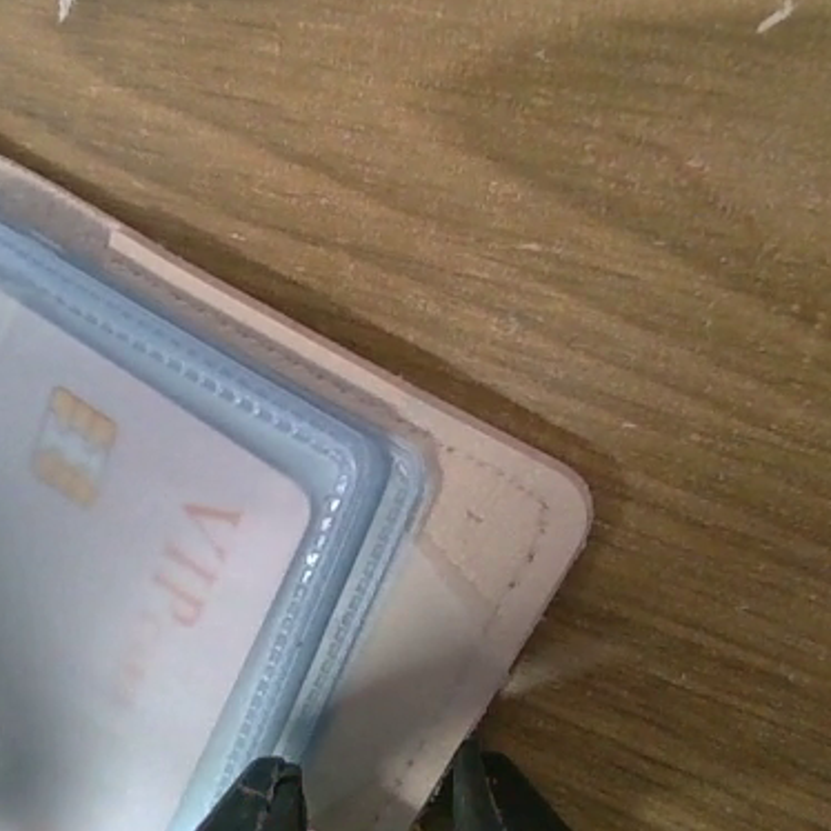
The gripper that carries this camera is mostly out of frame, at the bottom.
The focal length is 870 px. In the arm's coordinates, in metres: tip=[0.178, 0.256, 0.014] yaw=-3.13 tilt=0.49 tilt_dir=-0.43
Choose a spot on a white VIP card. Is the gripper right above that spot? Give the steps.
White VIP card: at (74, 556)
Where the gripper would land: (386, 797)
Gap right in the picture ≈ -0.035 m
Gap up in the picture ≈ 0.026 m
Picture right, in the arm's axes = (cos(yaw), sin(yaw)) = (cos(-3.13), sin(-3.13)) = (-1.000, -0.012)
Picture up, in the arm's axes = (-sin(yaw), cos(yaw)) = (0.012, -1.000)
Move = gap right · picture right + gap up · picture up = -0.035 · (-1.000, -0.012) + 0.026 · (0.012, -1.000) = (0.035, -0.026) m
Goal = tip + move = (0.178, 0.256) + (0.035, -0.026) = (0.213, 0.230) m
Length of the move = √(0.035² + (-0.026)²) = 0.044 m
Lined up (within 0.02 m)? 0.044 ≥ 0.02, so no
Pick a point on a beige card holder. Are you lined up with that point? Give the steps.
Beige card holder: at (469, 589)
Where the gripper would land: (386, 797)
Gap right in the picture ≈ 0.009 m
Gap up in the picture ≈ 0.026 m
Picture right, in the arm's axes = (cos(yaw), sin(yaw)) = (cos(-3.13), sin(-3.13)) = (-1.000, -0.012)
Picture up, in the arm's axes = (-sin(yaw), cos(yaw)) = (0.012, -1.000)
Move = gap right · picture right + gap up · picture up = 0.009 · (-1.000, -0.012) + 0.026 · (0.012, -1.000) = (-0.009, -0.026) m
Goal = tip + move = (0.178, 0.256) + (-0.009, -0.026) = (0.169, 0.230) m
Length of the move = √((-0.009)² + (-0.026)²) = 0.028 m
Lined up (within 0.02 m)? 0.028 ≥ 0.02, so no
